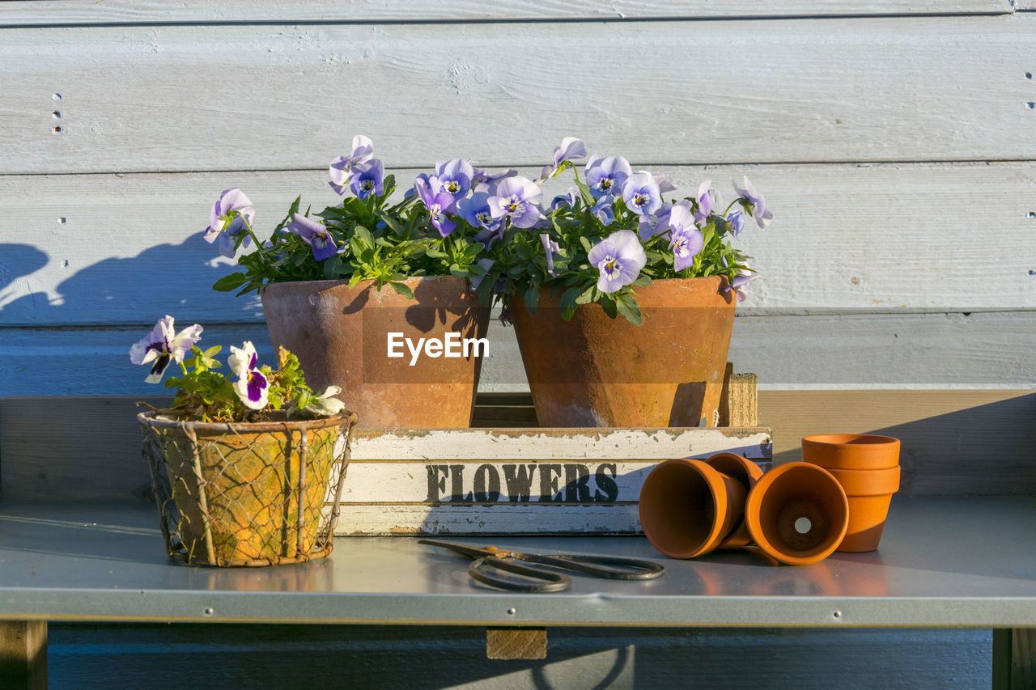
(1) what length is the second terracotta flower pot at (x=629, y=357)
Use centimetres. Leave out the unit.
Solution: 17.0
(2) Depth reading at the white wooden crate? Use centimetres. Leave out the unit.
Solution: 92.9
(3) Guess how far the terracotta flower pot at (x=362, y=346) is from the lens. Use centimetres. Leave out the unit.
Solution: 93.2
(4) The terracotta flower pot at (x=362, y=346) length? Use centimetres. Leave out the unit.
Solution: 18.2
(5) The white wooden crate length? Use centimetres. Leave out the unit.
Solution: 34.7
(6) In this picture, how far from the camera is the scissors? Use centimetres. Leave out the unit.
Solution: 79.4
